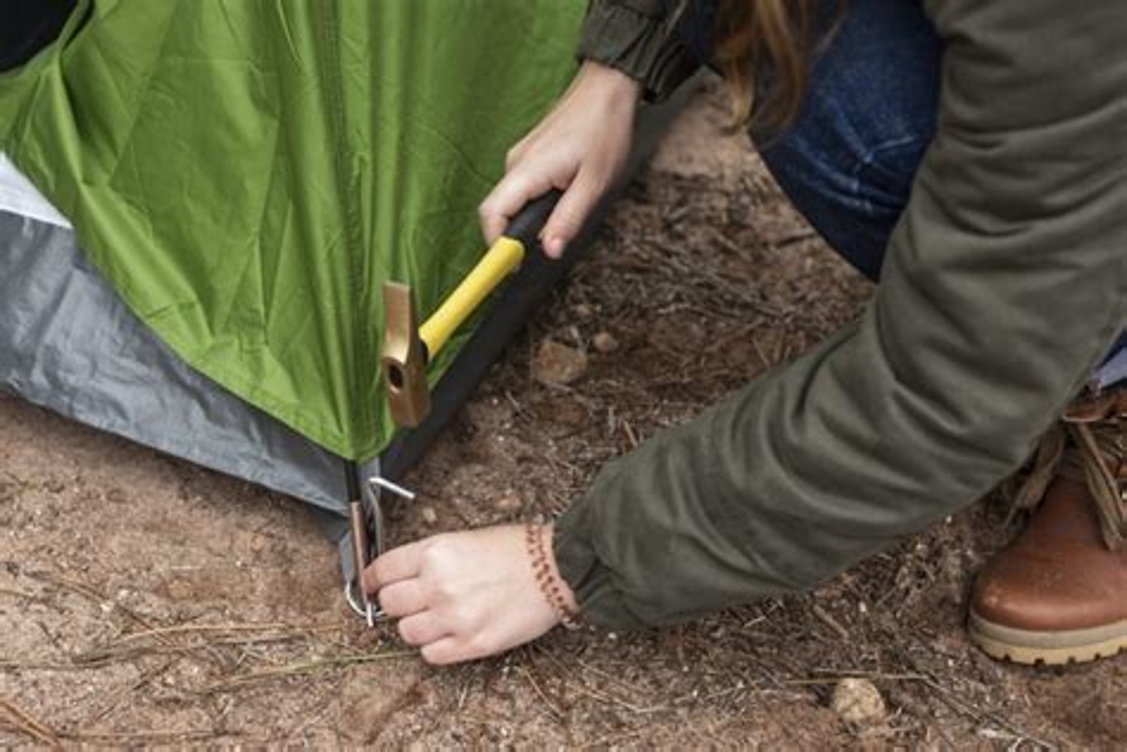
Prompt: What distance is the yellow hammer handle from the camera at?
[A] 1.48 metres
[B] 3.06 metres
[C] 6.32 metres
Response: A

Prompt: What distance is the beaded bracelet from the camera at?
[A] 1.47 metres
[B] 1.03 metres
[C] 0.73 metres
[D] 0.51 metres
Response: A

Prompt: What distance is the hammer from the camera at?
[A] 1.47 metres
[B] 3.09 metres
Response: A

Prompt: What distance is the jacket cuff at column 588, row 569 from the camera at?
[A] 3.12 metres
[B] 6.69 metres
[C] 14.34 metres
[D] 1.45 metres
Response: D

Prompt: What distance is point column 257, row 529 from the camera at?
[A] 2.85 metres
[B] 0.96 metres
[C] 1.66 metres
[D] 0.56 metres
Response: C

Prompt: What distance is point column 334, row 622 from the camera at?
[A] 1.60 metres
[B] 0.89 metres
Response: A

